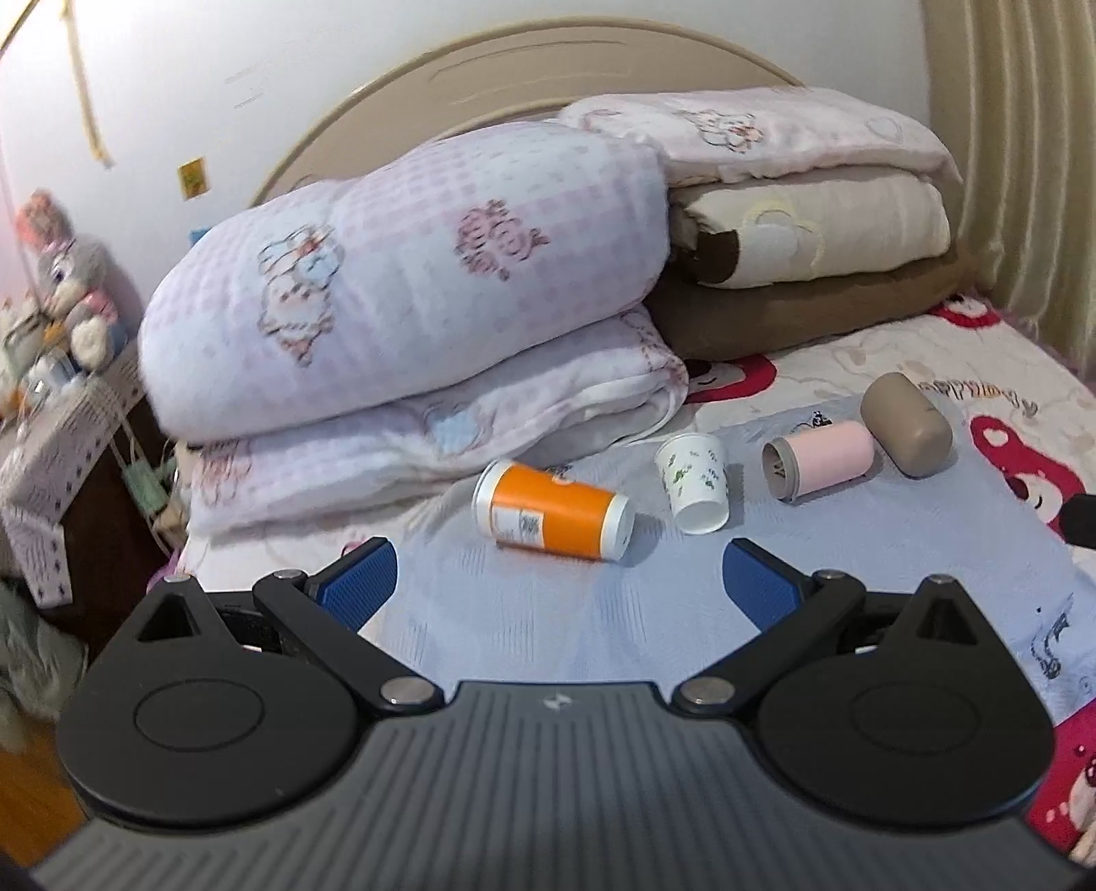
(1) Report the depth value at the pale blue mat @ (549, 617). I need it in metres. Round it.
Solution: 0.42 m
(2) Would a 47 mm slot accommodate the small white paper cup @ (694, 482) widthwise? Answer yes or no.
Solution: no
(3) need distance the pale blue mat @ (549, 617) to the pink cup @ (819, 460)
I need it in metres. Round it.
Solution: 0.29 m
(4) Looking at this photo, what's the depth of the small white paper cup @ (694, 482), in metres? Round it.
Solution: 0.45 m
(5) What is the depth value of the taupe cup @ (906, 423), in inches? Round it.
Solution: 17 in
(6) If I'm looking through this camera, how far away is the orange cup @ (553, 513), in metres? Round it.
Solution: 0.44 m
